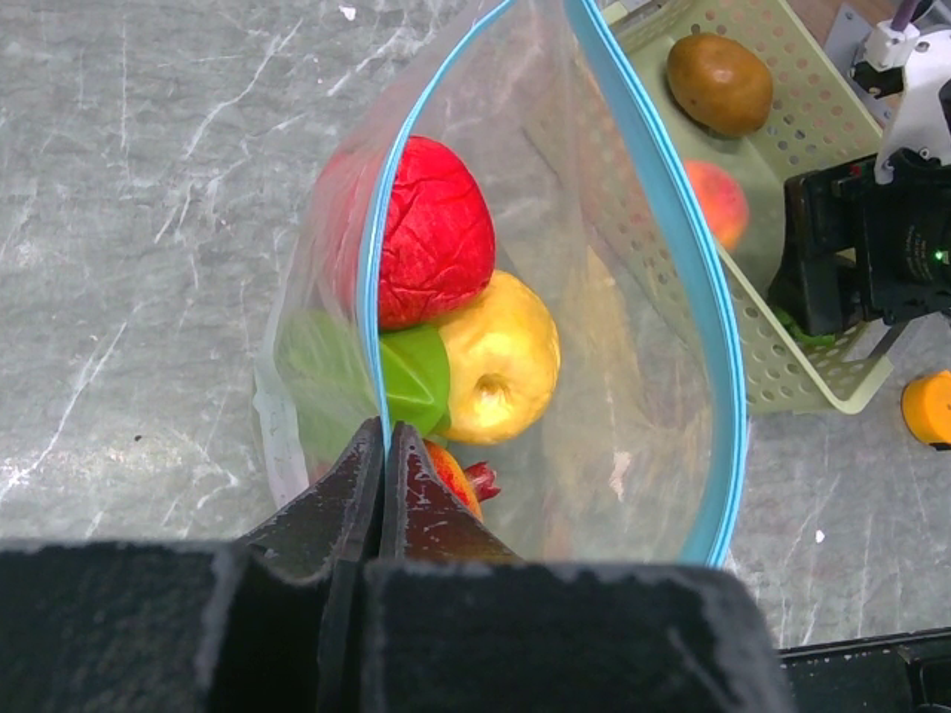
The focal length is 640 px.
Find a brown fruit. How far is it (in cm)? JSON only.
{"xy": [716, 73], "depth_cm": 47.0}
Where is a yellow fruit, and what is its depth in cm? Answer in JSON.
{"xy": [498, 333], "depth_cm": 24.2}
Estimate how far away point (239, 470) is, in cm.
34.4
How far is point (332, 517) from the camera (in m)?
0.09
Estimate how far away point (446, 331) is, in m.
0.24
